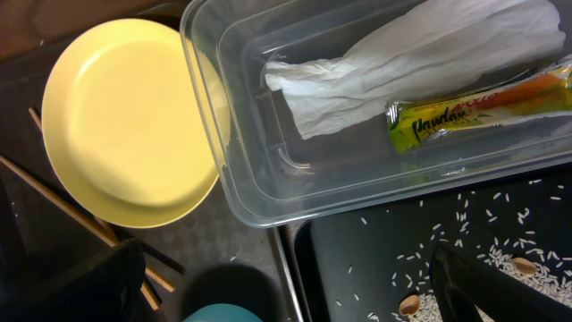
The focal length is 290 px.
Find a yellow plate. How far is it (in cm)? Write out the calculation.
Pixel: (128, 148)
Edges: (94, 28), (150, 227)
Size in pixels = √((150 − 94)² + (227 − 28)²) = 207 px
True size ≈ 18.5 cm
Depth = focal length × true size ÷ size in pixels = 290 × 18.5 ÷ 207 = 25.9 cm
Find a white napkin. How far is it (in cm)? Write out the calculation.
Pixel: (458, 38)
Edges: (400, 17), (431, 97)
Size in pixels = √((431 − 400)² + (97 − 17)²) = 86 px
True size ≈ 6.4 cm
Depth = focal length × true size ÷ size in pixels = 290 × 6.4 ÷ 86 = 21.6 cm
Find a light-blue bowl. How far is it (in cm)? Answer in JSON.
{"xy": [215, 309], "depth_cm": 27.3}
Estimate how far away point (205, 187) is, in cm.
26.3
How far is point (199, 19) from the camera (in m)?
0.16
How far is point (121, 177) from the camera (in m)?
0.28
